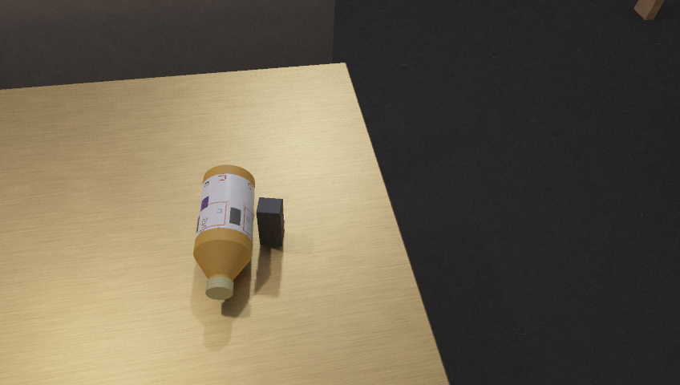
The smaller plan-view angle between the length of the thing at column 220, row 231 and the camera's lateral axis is 86 degrees.
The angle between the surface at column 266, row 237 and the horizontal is 90 degrees.
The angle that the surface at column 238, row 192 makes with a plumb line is 59 degrees.
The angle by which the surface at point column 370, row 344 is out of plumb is 90 degrees.
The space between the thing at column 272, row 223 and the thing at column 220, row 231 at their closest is 7 millimeters.
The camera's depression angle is 51 degrees.
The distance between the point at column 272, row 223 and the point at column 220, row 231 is 64 millimeters.
